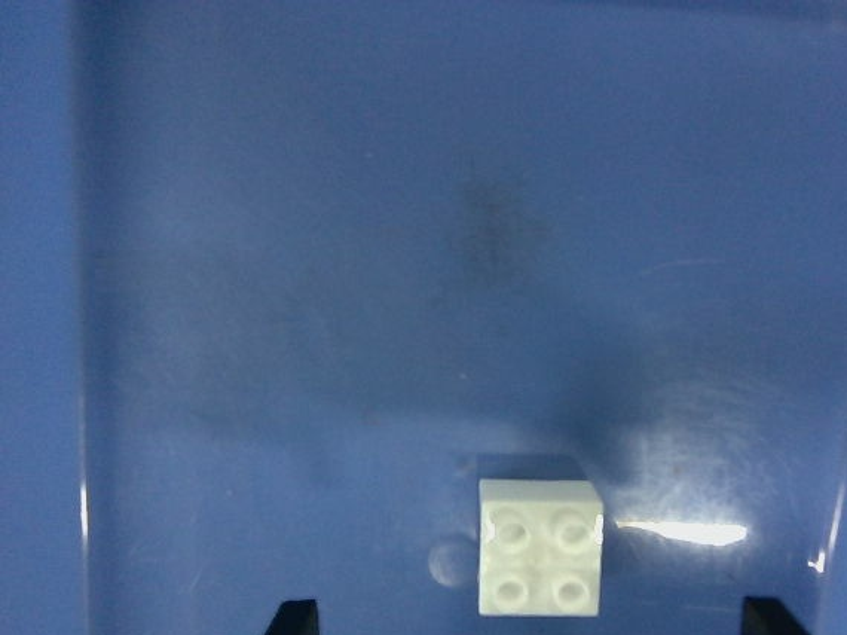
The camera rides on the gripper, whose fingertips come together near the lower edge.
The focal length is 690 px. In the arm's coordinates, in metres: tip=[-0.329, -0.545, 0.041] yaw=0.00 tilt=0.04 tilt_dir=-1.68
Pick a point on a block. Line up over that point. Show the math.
Block: at (543, 527)
Where the gripper would land: (525, 556)
Offset right in the image ≈ 0.004 m
Offset up in the image ≈ 0.008 m
Image right, in the arm's axes = (cos(yaw), sin(yaw)) = (cos(0.00), sin(0.00)) = (1.000, 0.000)
Image up, in the arm's axes = (-sin(yaw), cos(yaw)) = (0.000, 1.000)
Move = offset right × image right + offset up × image up = 0.004 × (1.000, 0.000) + 0.008 × (0.000, 1.000) = (0.004, 0.008) m
Goal = tip + move = (-0.329, -0.545) + (0.004, 0.008) = (-0.325, -0.537) m
Length of the move = √(0.004² + 0.008²) = 0.009 m
Lined up already (within 0.02 m)? 0.009 < 0.02, so yes
